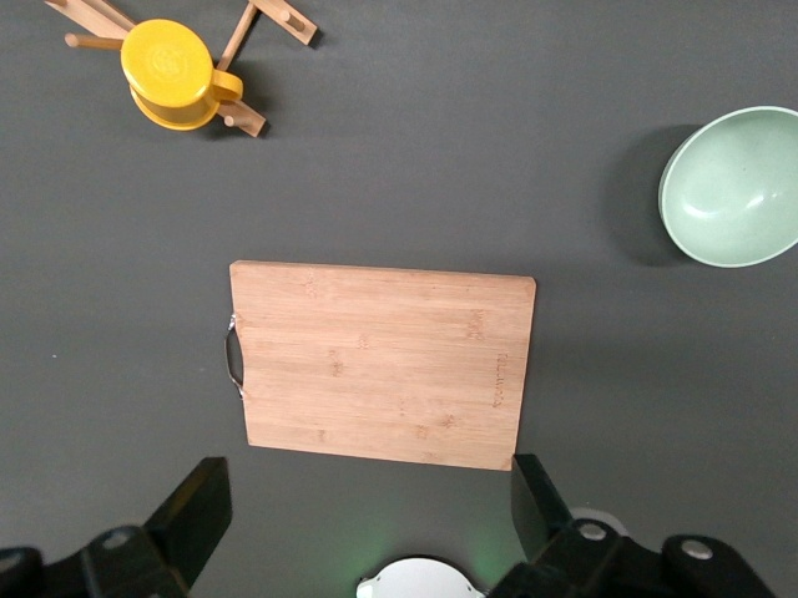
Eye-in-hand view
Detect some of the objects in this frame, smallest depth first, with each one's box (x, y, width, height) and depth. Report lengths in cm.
- yellow mug: [121, 19, 122, 112]; 38.2 cm
- wooden mug rack: [45, 0, 273, 137]; 42.5 cm
- light green bowl: [660, 107, 138, 161]; 44.7 cm
- wooden cutting board: [231, 262, 305, 208]; 54.8 cm

